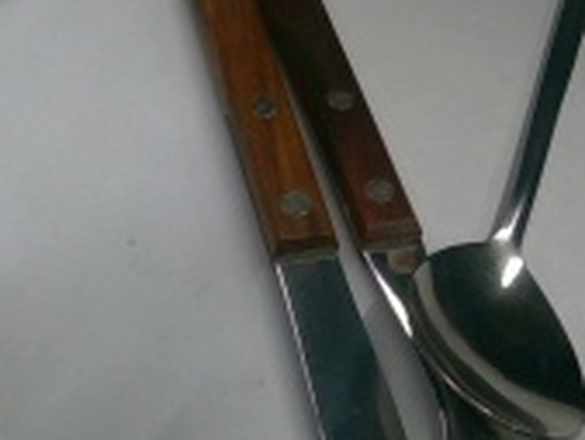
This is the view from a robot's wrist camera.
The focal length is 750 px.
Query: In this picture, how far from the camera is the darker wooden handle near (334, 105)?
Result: 16.7 cm.
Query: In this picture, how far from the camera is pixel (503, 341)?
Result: 13.0 cm.
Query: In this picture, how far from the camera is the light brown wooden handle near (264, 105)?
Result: 16.6 cm.
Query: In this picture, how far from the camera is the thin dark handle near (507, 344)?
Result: 12.9 cm.
